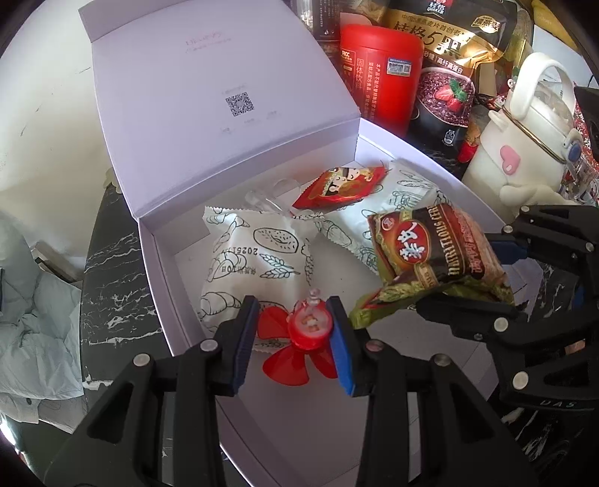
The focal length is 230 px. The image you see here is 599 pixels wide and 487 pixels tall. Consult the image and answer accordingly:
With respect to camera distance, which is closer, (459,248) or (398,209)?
(459,248)

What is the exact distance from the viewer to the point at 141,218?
0.143 m

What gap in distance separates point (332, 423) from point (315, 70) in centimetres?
28.9

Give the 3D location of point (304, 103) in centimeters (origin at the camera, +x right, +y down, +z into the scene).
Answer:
(1.1, -12.0, 17.7)

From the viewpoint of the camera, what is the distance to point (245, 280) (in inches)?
4.97

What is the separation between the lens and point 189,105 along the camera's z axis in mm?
146

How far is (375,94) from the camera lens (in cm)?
20.7

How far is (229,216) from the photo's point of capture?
5.81 inches

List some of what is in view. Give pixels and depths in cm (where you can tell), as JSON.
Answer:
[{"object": "red canister", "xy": [378, 79], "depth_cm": 19.0}, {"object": "handle", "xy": [529, 84]}, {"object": "small red snack packet", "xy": [337, 187], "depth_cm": 17.9}, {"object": "open white gift box", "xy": [161, 262], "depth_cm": 14.4}, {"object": "red propeller toy", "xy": [309, 330], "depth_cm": 9.5}]

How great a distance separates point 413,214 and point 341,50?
0.224m

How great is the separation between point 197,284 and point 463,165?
352mm

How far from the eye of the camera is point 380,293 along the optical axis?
0.095 meters

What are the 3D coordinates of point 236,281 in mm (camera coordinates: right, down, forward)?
(-31, 23, 126)

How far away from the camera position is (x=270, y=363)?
0.363 ft

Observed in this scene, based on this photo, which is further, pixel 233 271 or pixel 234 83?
pixel 234 83

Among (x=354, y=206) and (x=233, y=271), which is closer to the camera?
(x=233, y=271)

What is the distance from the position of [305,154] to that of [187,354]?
0.181 m

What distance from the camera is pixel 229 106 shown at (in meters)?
0.157
